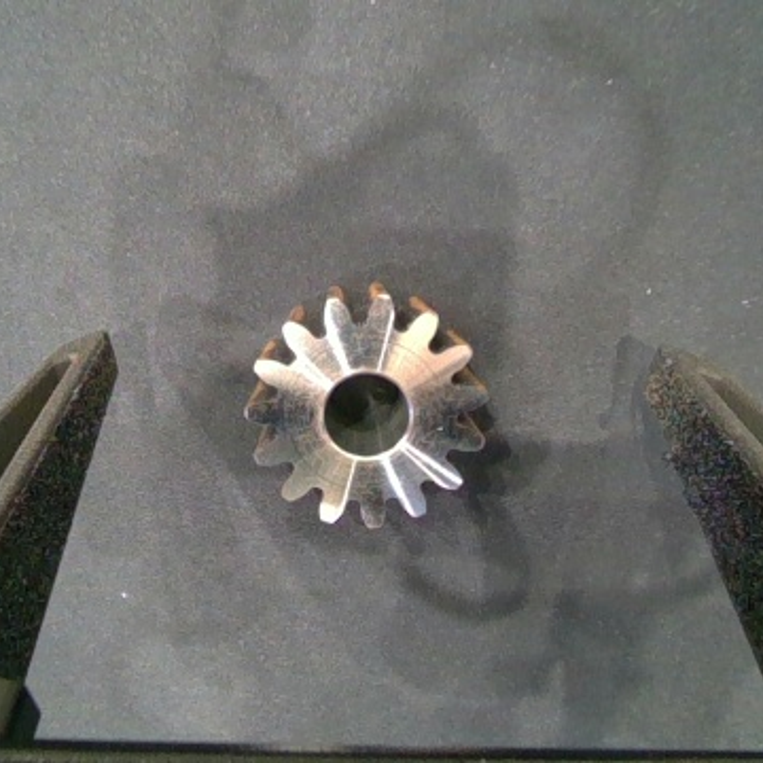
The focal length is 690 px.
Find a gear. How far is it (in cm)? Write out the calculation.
Position in the image: (363, 405)
Edge pixels: (283, 332), (447, 488)
Size in pixels = sqrt((447 - 283)^2 + (488 - 332)^2) = 226 px
Actual size ≈ 4.1 cm
Distance = focal length * actual size / size in pixels = 690 * 4.1 / 226 = 12.5 cm
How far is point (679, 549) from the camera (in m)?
0.152
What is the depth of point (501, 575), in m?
0.154
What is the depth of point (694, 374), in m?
0.110
